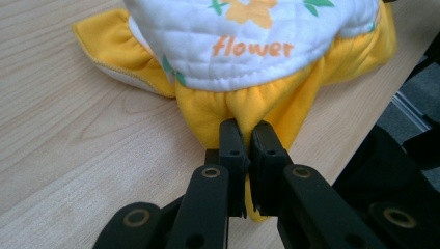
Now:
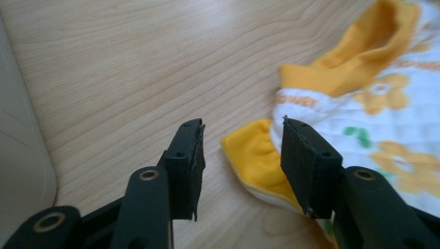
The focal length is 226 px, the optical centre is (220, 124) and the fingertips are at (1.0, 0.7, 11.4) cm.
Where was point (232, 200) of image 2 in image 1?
[91, 85]
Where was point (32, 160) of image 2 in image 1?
out of view
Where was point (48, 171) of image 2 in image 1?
out of view
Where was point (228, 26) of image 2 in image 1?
out of view
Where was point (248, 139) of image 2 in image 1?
[106, 28]
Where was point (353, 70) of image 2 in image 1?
out of view
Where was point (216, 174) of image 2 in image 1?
[72, 64]
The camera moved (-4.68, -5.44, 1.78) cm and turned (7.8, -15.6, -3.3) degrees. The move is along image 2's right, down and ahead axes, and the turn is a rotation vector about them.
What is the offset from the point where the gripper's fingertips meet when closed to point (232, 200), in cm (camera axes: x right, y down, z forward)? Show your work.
Same point in image 1: (91, 85)
Lens distortion: small
Corrected for the turn = (91, 85) rotated by (-7.8, 15.6, 3.3) degrees = (166, 114)
Shift in y = 114 − 200 = -86 px
Pixels from centre = 114 − 124 = -10 px
Depth = (focal length × move down − pixels from centre × move ahead) ÷ shift = (226 × (-5.44) − (-10) × 1.78) ÷ (-86) = (-1229.44 − (-17.8)) ÷ (-86) = -1211.64 ÷ (-86) = 14.1 cm
Right of the camera = (x − centre x) × depth ÷ focal length = (232 − 220) × 14.1 ÷ 226 = 0.7 cm
Down from the camera = (y − centre y) × depth ÷ focal length = (200 − 124) × 14.1 ÷ 226 = 4.7 cm
Offset = (right, down, depth) − fingertips = (0.7, 4.7, 14.1) − (1.0, 0.7, 11.4) = (-0.3, 4.0, 2.7) cm
If I closed now, would that point be between the fingertips? no
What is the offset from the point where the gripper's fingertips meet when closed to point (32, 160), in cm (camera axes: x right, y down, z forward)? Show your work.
Same point in image 1: out of view, so can't triangulate
Depth ≈ 12.2 cm
Right of the camera = (x − centre x) × depth ÷ focal length = (32 − 220) × 12.2 ÷ 226 = -10.1 cm
Down from the camera = (y − centre y) × depth ÷ focal length = (160 − 124) × 12.2 ÷ 226 = 1.9 cm
Offset = (right, down, depth) − fingertips = (-10.1, 1.9, 12.2) − (1.0, 0.7, 11.4) = (-11.1, 1.2, 0.8) cm
If I closed now, would that point be between the fingertips? no
